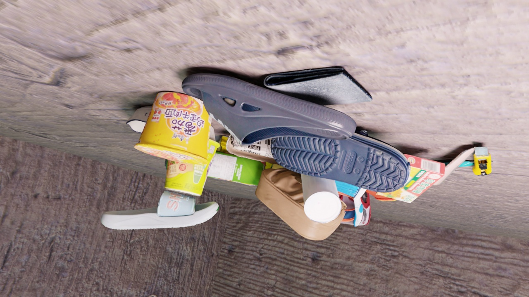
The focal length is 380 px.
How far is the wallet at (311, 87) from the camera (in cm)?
51.6
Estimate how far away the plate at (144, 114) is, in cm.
87.7
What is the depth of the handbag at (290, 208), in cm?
84.9
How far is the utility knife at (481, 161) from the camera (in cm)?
69.5
